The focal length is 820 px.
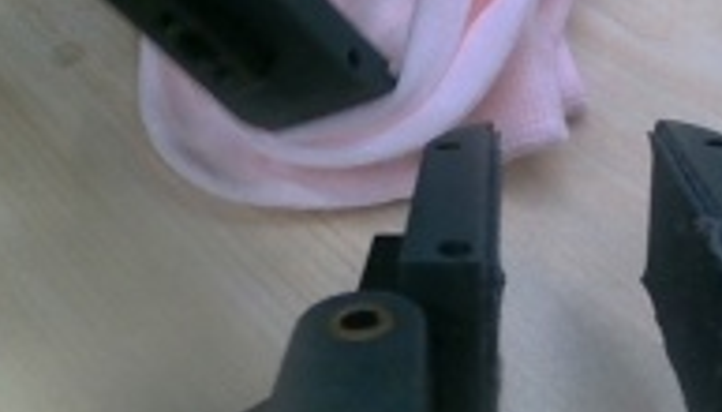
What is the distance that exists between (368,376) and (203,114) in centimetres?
9.3

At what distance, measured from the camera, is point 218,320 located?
131 millimetres

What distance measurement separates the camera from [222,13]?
0.116 meters

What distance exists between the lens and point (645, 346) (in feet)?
0.397

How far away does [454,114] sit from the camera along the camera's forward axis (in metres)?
0.126

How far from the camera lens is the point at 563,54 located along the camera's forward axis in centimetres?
14.4

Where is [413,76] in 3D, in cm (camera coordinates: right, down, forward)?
(0.8, -2.0, 12.8)

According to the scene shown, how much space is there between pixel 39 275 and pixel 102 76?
40 millimetres

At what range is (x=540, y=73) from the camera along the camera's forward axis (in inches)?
5.33

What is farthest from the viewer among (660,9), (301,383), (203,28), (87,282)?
(660,9)

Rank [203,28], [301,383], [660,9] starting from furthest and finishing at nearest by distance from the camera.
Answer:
1. [660,9]
2. [203,28]
3. [301,383]

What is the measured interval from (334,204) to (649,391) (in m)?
0.058

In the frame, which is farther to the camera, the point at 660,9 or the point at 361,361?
the point at 660,9

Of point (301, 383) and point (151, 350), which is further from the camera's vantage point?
point (151, 350)

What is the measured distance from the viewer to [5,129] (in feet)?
0.506

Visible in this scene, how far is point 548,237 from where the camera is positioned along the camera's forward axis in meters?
0.133

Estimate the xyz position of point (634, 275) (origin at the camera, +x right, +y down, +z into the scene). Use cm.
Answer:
(4.4, 1.1, 12.7)

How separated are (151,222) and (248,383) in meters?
0.033

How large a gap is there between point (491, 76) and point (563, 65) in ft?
0.071

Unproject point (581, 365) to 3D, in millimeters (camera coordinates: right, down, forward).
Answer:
(33, 24, 121)

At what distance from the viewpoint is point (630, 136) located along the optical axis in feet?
0.464

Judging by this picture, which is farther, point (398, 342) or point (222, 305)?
point (222, 305)
